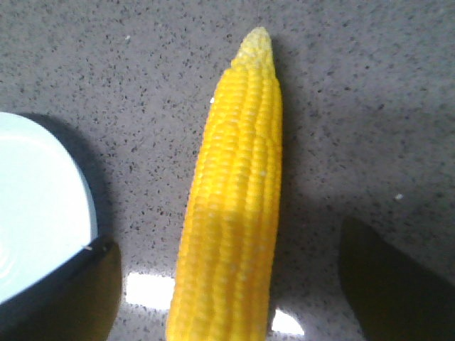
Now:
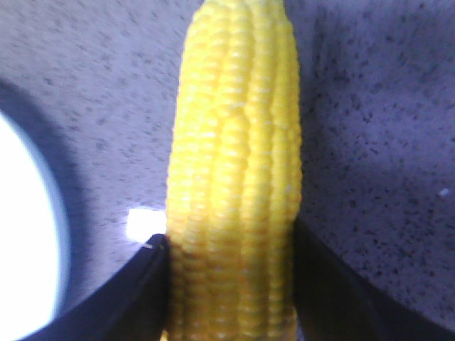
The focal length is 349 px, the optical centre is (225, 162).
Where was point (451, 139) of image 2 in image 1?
[399, 156]
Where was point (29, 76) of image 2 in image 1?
[82, 117]
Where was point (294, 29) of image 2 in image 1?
[279, 82]
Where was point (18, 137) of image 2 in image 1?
[71, 156]
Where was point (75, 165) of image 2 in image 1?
[110, 183]
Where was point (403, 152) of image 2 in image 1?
[364, 167]
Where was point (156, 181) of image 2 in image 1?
[173, 194]
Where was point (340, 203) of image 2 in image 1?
[319, 207]
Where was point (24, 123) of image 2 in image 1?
[73, 152]
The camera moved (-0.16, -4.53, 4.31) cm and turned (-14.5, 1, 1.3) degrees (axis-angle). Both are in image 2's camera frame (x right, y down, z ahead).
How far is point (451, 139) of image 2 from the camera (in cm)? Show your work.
Same point in image 1: (399, 156)
Lens distortion: small
With the camera's turn undone = (399, 156) rotated by (14.5, -1, -1.3) degrees = (397, 62)
Disparity in y = 62 − 139 = -77 px
Pixels from centre = 62 − 162 = -100 px
Depth = (focal length × move down − pixels from centre × move ahead) / disparity = (349 × (-4.53) − (-100) × 4.31) / (-77) = (-1580.97 − (-431)) / (-77) = -1149.97 / (-77) = 14.9 cm
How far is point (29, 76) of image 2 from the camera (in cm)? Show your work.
Same point in image 1: (82, 117)
Lens distortion: small
With the camera's turn undone = (82, 117) rotated by (14.5, -1, -1.3) degrees = (63, 25)
Disparity in y = 25 − 76 = -51 px
Pixels from centre = 25 − 162 = -137 px
Depth = (focal length × move down − pixels from centre × move ahead) / disparity = (349 × (-4.53) − (-137) × 4.31) / (-51) = (-1580.97 − (-590.47)) / (-51) = -990.5 / (-51) = 19.4 cm
